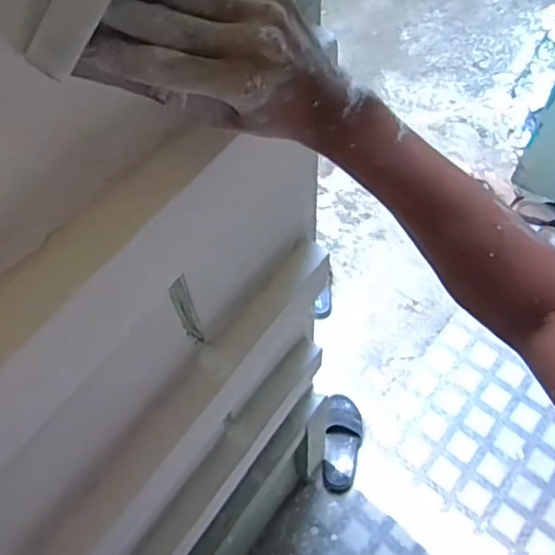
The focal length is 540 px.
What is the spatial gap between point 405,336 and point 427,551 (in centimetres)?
65.4

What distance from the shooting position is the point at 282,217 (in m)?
0.610

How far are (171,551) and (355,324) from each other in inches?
46.52

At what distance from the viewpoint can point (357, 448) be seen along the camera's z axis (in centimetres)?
156.5

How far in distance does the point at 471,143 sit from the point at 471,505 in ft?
4.847

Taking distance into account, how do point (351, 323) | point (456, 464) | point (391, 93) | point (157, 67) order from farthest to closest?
point (391, 93) > point (351, 323) > point (456, 464) > point (157, 67)

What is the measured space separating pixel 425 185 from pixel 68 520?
429 millimetres

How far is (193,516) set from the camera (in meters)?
0.791

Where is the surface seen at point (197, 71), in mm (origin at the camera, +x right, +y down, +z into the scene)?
(-41, -106, 279)

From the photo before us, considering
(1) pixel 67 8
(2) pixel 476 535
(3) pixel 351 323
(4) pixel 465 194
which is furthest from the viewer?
(3) pixel 351 323

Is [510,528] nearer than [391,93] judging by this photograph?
Yes

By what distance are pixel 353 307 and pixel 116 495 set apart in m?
1.428

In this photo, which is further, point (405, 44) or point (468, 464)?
point (405, 44)

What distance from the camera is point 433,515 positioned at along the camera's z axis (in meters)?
1.463

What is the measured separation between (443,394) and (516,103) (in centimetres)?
148.0

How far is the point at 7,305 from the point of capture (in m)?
0.301

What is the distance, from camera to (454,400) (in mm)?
1654

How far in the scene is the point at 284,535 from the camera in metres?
1.444

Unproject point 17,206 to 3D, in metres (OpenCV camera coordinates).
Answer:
(-0.141, -0.038, 0.293)

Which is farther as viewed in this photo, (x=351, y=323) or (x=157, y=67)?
(x=351, y=323)

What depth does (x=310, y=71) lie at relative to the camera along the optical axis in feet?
1.040

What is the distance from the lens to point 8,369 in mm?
307

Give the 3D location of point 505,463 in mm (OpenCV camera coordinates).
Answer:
(647, 527, 1534)
